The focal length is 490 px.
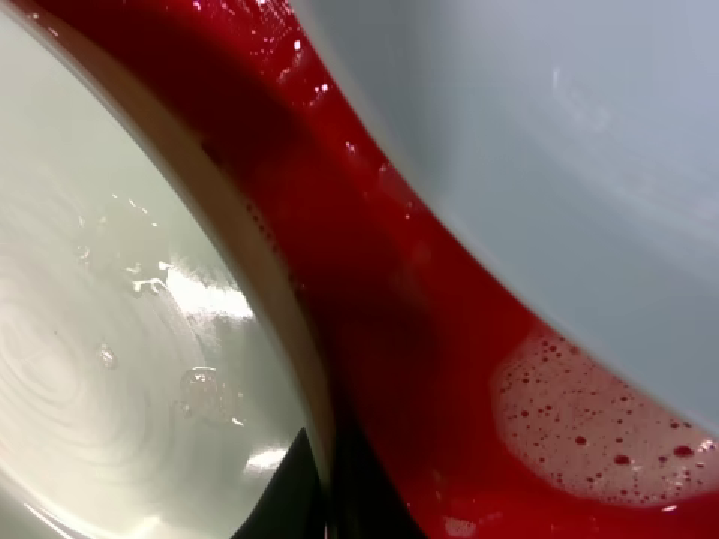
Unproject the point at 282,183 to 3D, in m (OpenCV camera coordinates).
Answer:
(-0.013, -0.014, 0.078)

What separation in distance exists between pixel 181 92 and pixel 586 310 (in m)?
0.070

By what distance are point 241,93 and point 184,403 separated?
70mm

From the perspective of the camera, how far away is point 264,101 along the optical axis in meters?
0.073

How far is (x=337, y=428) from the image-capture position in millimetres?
92

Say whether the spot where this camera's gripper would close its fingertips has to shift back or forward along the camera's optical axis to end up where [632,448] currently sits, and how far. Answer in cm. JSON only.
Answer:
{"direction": "back", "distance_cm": 1.9}

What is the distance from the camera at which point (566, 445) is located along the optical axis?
80 millimetres

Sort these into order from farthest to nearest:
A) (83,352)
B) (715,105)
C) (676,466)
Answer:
1. (83,352)
2. (676,466)
3. (715,105)

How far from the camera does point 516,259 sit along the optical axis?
0.223ft

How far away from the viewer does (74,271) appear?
0.107 metres

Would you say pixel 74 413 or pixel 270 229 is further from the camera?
pixel 74 413

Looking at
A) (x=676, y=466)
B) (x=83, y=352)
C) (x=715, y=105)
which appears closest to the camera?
(x=715, y=105)

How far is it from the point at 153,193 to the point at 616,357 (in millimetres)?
79

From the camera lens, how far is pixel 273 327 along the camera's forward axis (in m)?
0.085

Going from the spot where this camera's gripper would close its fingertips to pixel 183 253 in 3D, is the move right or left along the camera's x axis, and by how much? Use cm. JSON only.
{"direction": "left", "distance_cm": 2.7}

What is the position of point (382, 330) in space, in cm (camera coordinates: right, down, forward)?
(0.4, 1.0, 8.3)

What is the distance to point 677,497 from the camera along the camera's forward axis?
7.7 cm

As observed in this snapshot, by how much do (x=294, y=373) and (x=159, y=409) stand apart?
0.050 meters

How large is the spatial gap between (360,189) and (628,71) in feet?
0.119

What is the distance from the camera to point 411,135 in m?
0.066

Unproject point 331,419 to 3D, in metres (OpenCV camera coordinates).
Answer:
(-0.005, 0.028, 0.090)

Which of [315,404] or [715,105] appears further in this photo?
[315,404]

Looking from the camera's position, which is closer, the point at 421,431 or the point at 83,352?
the point at 421,431

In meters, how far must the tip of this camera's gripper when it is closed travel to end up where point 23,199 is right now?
0.086

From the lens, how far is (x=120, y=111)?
3.28 inches

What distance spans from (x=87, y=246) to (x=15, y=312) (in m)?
0.042

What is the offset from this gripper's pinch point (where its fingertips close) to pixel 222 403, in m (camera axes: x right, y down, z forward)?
(-0.024, -0.006, 0.008)
